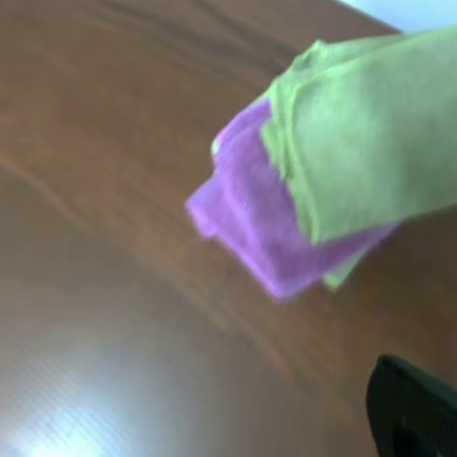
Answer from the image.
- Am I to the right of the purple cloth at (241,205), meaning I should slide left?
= Nope
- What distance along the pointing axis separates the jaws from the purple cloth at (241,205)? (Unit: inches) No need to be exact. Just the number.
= 8
